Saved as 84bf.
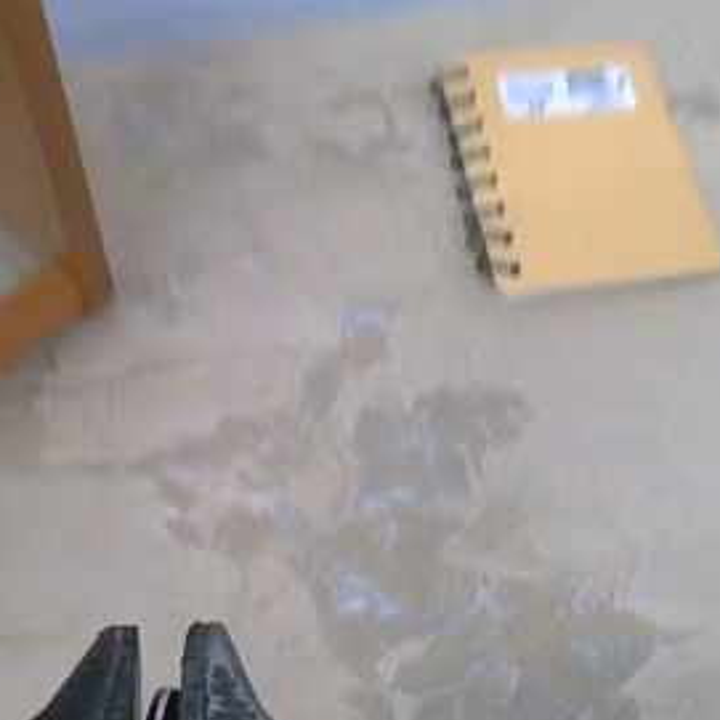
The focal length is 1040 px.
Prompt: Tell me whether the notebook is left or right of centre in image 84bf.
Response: Right.

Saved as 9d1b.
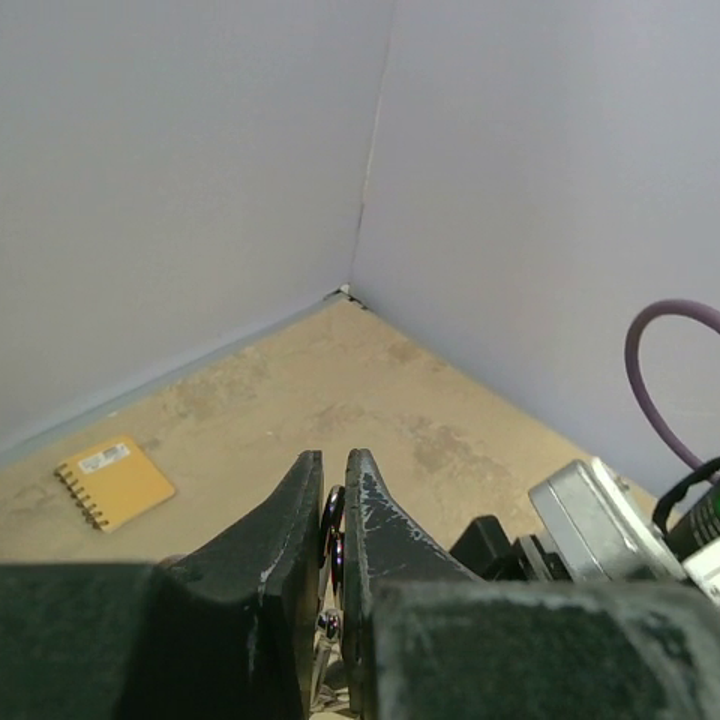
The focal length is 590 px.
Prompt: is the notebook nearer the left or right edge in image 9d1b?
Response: Left.

